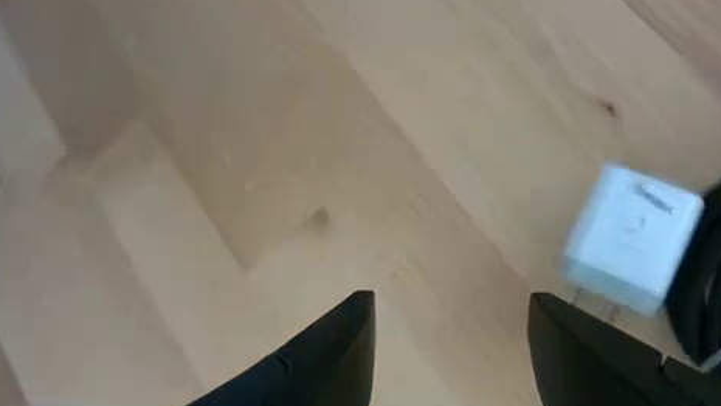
From where this photo was taken, how far away is the spot at pixel (501, 368)?
=> 180 mm
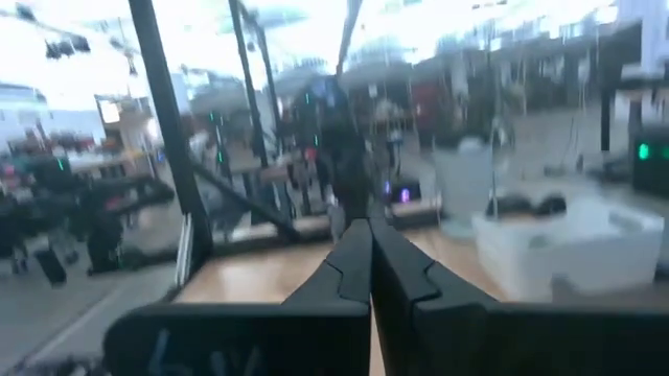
From where this photo was taken, how far away is the spot at pixel (327, 175)?
=> 627 mm
